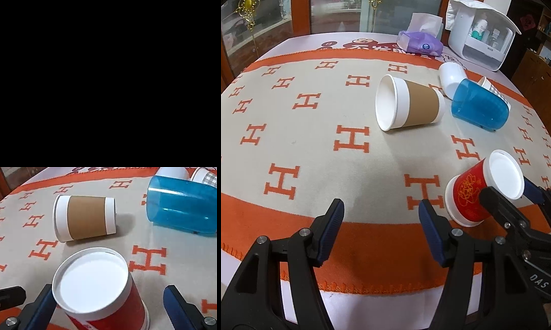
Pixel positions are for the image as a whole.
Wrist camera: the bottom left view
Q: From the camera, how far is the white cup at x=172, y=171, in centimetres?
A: 27.2 centimetres
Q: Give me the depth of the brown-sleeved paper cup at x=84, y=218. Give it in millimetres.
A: 223 millimetres
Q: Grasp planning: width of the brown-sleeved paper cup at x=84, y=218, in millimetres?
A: 88 millimetres
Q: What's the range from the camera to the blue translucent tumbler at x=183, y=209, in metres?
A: 0.200 metres
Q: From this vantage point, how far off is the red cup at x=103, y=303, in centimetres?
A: 9.1 centimetres
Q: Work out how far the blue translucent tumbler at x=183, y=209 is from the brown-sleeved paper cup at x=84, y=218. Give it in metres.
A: 0.136 metres
